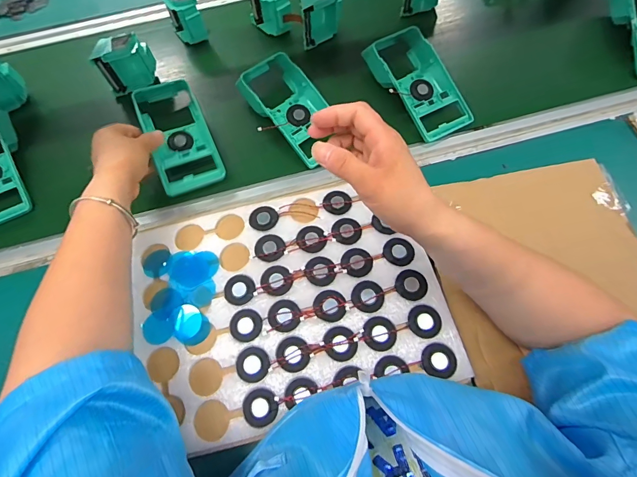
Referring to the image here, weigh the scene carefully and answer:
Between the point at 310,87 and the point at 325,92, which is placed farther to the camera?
the point at 325,92

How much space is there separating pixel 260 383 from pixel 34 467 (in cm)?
18.6

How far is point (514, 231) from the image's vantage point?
1.579 ft

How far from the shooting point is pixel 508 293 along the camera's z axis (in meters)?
0.331

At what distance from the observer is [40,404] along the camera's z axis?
9.05 inches

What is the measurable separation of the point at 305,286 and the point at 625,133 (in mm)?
503

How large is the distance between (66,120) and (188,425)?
567mm

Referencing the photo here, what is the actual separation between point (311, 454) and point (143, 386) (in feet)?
0.456

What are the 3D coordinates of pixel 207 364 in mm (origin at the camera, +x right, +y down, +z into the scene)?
(-118, 133, 388)

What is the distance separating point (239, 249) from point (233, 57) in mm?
392

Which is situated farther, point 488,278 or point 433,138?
point 433,138

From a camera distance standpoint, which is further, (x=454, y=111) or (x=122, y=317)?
(x=454, y=111)

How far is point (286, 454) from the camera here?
0.918 ft

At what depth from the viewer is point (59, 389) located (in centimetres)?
23.8

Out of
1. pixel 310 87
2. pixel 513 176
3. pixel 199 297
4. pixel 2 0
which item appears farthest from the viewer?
pixel 2 0

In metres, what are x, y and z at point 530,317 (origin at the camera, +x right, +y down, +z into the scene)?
(0.194, 0.072, 0.344)

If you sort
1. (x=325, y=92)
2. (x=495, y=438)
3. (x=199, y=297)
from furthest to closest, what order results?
(x=325, y=92), (x=199, y=297), (x=495, y=438)

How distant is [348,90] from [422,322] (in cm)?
40.2

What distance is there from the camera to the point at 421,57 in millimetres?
579

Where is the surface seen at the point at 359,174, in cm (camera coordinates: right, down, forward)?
(3.2, -5.0, 28.5)

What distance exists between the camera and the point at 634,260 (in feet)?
1.460

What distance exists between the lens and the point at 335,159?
29.5 centimetres

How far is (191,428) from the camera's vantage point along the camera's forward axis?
1.151 ft
